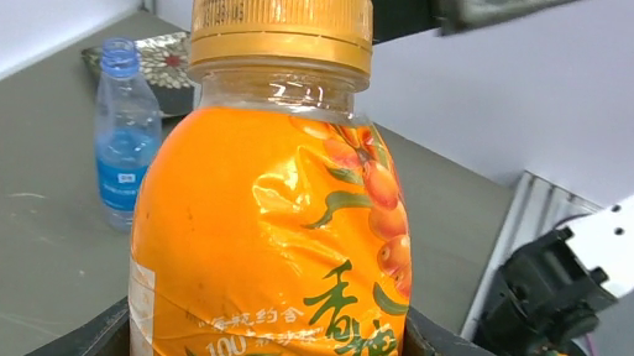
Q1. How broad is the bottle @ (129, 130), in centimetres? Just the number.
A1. 6.2

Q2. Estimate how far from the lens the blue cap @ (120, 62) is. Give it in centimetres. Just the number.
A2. 40.5

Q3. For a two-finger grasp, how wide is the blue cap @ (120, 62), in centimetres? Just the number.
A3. 3.0

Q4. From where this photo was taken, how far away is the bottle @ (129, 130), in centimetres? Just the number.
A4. 44.6

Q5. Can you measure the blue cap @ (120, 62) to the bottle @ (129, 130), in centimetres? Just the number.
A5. 6.4

